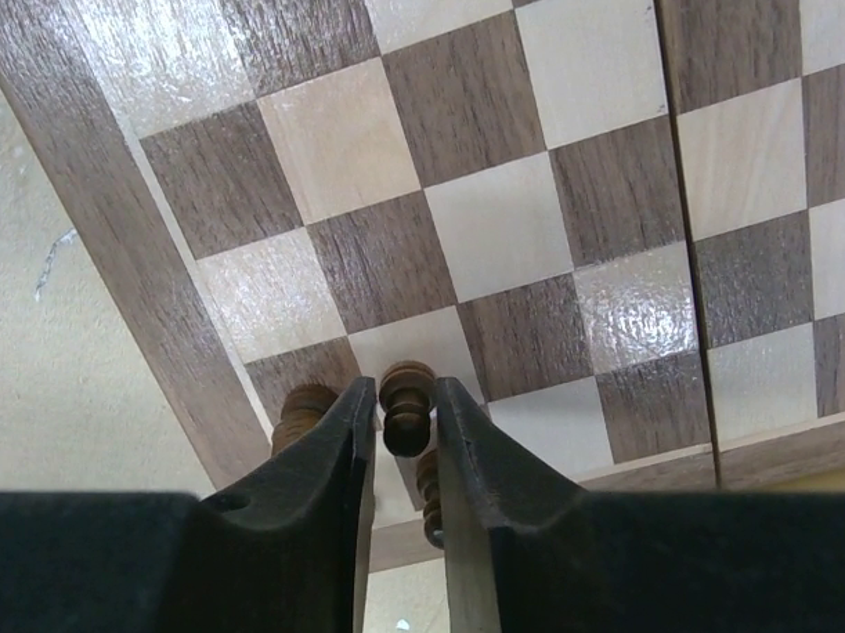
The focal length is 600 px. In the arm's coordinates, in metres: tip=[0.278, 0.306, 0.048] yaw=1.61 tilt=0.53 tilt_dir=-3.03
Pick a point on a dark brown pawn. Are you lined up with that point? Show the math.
Dark brown pawn: pixel (407, 383)
Going straight down, the gripper lands at: (405, 388)
Gap right in the picture ≈ 0.001 m
Gap up in the picture ≈ -0.001 m
Picture right, in the arm's axes = (cos(yaw), sin(yaw)) = (cos(1.61), sin(1.61)) = (-0.039, 0.999)
Picture up, in the arm's axes = (-sin(yaw), cos(yaw)) = (-0.999, -0.039)
Move = gap right · picture right + gap up · picture up = 0.001 · (-0.039, 0.999) + (-0.001) · (-0.999, -0.039) = (0.001, 0.001) m
Goal = tip + move = (0.278, 0.306) + (0.001, 0.001) = (0.279, 0.307) m
Distance to move = √(0.001² + 0.001²) = 0.001 m
Lined up (within 0.02 m)? 0.001 < 0.02, so yes
